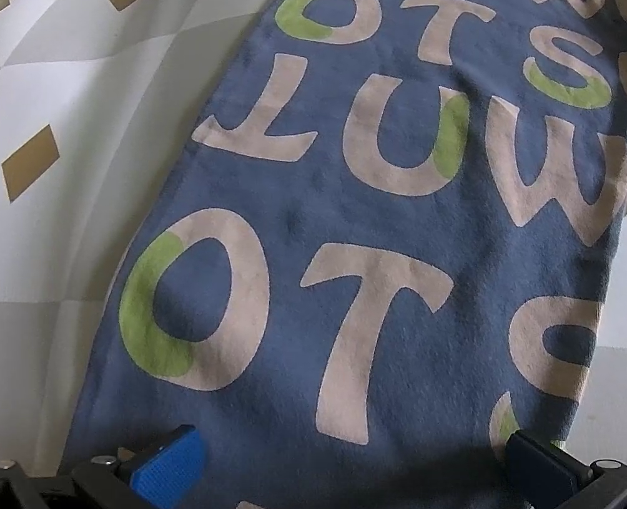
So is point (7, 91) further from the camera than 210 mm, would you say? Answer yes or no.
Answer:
yes
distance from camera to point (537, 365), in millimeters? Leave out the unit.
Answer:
149
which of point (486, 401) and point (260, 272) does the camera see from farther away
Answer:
point (260, 272)
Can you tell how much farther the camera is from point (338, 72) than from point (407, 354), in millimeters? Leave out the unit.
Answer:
65
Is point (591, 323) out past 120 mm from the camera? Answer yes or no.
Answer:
yes
